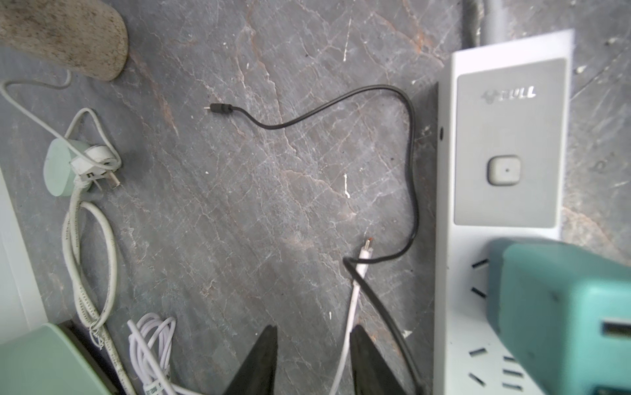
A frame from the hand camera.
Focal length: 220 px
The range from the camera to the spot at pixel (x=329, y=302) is 16.7 cm.
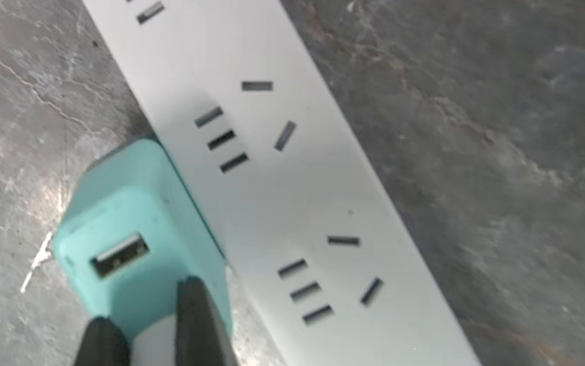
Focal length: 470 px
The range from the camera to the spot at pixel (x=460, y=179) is 16.1 cm.
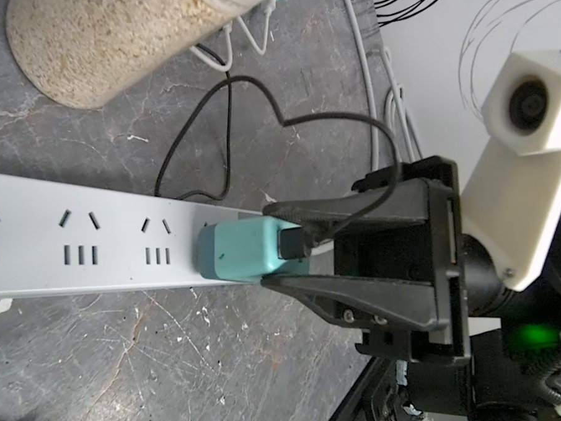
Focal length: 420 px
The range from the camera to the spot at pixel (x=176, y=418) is 22.8 cm.
